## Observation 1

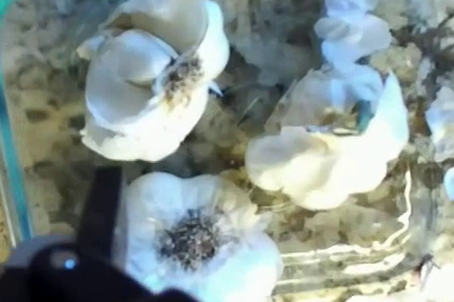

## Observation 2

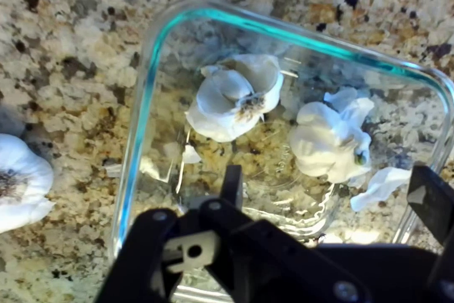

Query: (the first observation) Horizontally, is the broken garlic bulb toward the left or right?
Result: left
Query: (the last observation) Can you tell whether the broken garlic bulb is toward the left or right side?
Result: right
